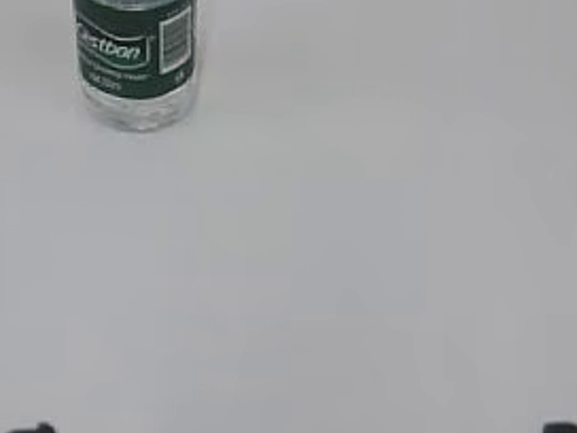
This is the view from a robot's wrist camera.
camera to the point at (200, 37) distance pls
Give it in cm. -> 57.5 cm
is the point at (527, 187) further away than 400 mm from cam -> Yes
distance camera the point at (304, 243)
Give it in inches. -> 18.9 in
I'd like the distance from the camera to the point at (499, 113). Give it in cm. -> 54.9 cm
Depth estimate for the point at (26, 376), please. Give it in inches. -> 16.6 in
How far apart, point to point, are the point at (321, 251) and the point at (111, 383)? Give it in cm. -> 11.6 cm
